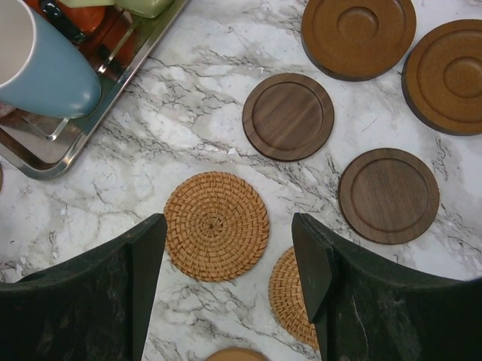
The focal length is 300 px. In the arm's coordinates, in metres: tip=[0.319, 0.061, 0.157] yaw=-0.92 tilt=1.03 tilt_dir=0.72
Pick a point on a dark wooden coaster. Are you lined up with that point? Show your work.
Dark wooden coaster: at (288, 112)
Where the gripper would land if lowered straight down: (251, 221)
Offset right in the image: about 0.039 m
Offset up in the image: about 0.106 m
Image right, in the arm's axes = (cos(yaw), sin(yaw)) = (cos(-0.92), sin(-0.92)) = (0.606, -0.796)
Image up, in the arm's axes = (-sin(yaw), cos(yaw)) = (0.796, 0.606)
Move = offset right * image right + offset up * image up = 0.039 * (0.606, -0.796) + 0.106 * (0.796, 0.606) = (0.108, 0.033) m
Goal = tip + move = (0.319, 0.061) + (0.108, 0.033) = (0.427, 0.094) m
Length of the move = sqrt(0.108^2 + 0.033^2) = 0.113 m
Lined up (within 0.02 m)? 0.113 >= 0.02, so no
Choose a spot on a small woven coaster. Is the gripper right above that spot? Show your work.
Small woven coaster: at (287, 301)
Where the gripper would land if lowered straight down: (251, 221)
Offset right in the image: about 0.032 m
Offset up in the image: about -0.073 m
Image right, in the arm's axes = (cos(yaw), sin(yaw)) = (cos(-0.92), sin(-0.92)) = (0.606, -0.796)
Image up, in the arm's axes = (-sin(yaw), cos(yaw)) = (0.796, 0.606)
Move = offset right * image right + offset up * image up = 0.032 * (0.606, -0.796) + (-0.073) * (0.796, 0.606) = (-0.039, -0.070) m
Goal = tip + move = (0.319, 0.061) + (-0.039, -0.070) = (0.280, -0.009) m
Length of the move = sqrt((-0.039)^2 + (-0.070)^2) = 0.080 m
Lined up (within 0.02 m)? 0.080 >= 0.02, so no
